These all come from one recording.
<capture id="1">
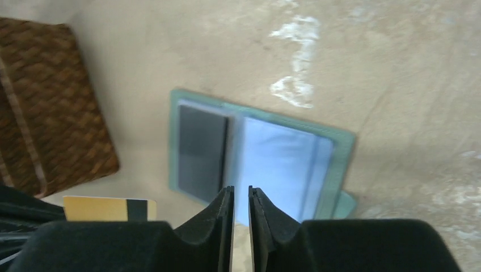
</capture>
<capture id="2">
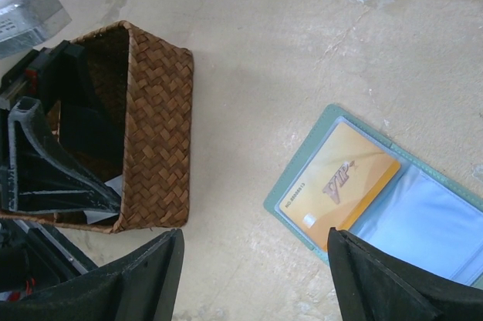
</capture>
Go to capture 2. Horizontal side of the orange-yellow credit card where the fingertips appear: left
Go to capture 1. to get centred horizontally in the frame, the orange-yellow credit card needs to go right.
